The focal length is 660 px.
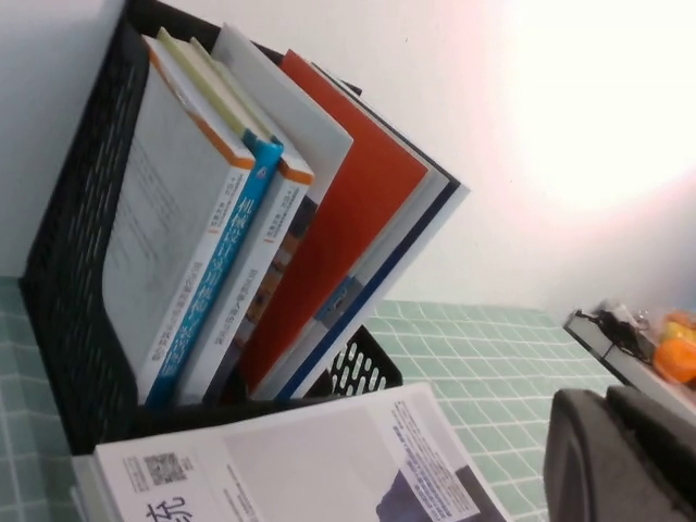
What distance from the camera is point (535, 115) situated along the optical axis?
2.761 ft

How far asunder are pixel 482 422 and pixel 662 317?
766 mm

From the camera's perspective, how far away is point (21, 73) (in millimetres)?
503

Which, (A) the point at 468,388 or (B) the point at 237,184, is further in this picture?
(A) the point at 468,388

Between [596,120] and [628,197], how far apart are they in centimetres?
22.8

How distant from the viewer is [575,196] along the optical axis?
1.01 meters

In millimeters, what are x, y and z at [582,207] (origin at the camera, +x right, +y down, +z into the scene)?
(359, -95, 1036)

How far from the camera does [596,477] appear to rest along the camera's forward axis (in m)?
0.09

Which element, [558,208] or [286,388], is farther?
[558,208]

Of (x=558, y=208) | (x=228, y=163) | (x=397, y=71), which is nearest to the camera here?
(x=228, y=163)

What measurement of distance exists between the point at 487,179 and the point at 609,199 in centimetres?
29.5

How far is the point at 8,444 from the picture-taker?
46.6 cm

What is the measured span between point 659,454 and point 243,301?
14.05 inches

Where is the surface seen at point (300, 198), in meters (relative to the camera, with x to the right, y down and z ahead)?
(-0.031, -0.042, 0.400)

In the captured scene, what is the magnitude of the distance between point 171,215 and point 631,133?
0.78 meters

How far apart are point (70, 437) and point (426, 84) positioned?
1.608 feet

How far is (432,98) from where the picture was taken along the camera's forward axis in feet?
2.42

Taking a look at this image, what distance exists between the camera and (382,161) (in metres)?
0.47

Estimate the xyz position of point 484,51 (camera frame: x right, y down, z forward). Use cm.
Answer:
(14.6, -23.8, 73.1)

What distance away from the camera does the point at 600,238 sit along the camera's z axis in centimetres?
113.2

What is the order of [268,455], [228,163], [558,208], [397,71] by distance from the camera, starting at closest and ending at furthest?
[228,163]
[268,455]
[397,71]
[558,208]

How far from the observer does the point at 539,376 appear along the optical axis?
3.154ft

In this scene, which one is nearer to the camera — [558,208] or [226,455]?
[226,455]
